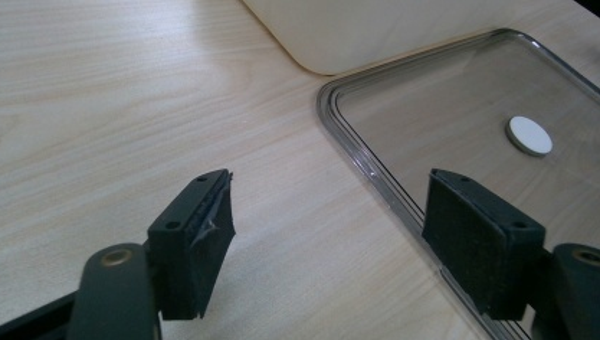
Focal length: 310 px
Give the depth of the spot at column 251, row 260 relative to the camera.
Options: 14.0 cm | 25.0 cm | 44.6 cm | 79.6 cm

14.0 cm

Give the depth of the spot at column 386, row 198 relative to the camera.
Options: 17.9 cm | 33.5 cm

17.9 cm

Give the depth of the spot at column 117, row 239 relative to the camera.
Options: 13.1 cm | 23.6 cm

13.1 cm

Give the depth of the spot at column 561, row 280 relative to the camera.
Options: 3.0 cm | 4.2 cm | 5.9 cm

5.9 cm

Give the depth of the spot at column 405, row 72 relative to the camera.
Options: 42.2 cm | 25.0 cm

25.0 cm

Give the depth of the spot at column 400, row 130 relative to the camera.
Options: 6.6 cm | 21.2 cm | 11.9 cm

21.2 cm

